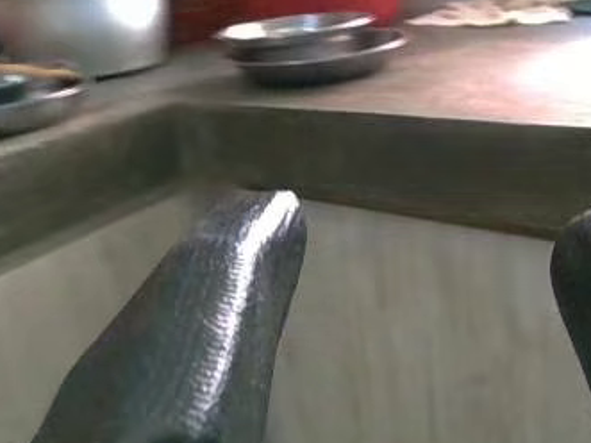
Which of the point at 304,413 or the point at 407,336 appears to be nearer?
the point at 407,336

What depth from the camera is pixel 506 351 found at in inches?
23.09

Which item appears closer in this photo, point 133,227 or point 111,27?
point 133,227

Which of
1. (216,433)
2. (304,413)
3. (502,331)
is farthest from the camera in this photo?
(304,413)

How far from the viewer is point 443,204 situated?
0.544 meters

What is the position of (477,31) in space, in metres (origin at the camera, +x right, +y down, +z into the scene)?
(0.223, -0.234, 0.857)

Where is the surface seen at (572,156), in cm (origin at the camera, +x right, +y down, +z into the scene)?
(18.1, -4.2, 45.7)

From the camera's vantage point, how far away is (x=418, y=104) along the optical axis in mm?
557

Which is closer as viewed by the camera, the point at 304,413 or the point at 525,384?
the point at 525,384

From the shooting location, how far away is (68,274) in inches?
25.63

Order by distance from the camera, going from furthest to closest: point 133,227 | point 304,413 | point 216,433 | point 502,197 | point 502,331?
point 304,413 → point 133,227 → point 502,331 → point 502,197 → point 216,433

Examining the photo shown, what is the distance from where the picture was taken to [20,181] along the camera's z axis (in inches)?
23.73

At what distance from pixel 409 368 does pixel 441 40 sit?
15.45 inches

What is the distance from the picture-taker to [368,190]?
1.925ft

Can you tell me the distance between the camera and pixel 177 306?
2.81 inches

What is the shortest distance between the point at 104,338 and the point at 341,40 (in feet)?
2.104

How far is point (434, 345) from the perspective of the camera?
63.6 centimetres

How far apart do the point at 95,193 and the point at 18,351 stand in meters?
0.141

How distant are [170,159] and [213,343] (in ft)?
2.174

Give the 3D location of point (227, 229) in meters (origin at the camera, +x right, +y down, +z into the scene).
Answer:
(-0.008, 0.001, 0.085)

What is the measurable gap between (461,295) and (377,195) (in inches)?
4.27

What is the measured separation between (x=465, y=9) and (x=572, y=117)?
0.570 m

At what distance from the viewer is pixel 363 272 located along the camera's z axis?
0.656 metres
